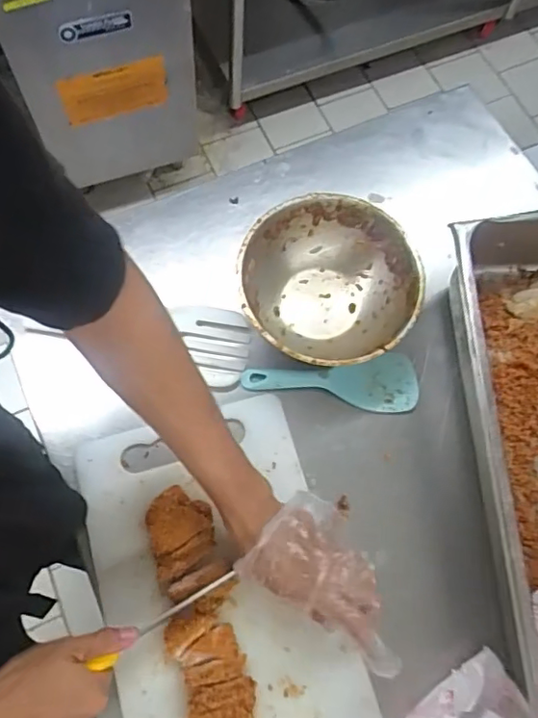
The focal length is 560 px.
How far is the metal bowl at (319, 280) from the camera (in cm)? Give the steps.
Endpoints: (238, 279), (424, 279)
Actual size ≈ 20.9 cm
Size in the image = 424 − 238 = 186 px
Distance from the camera = focal length × actual size / size in the image = 560 × 20.9 / 186 = 62.9 cm
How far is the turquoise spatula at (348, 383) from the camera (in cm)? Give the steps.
Endpoints: (240, 382), (419, 382)
Actual size ≈ 19.9 cm
Size in the image = 419 − 240 = 179 px
Distance from the camera = focal length × actual size / size in the image = 560 × 19.9 / 179 = 62.3 cm
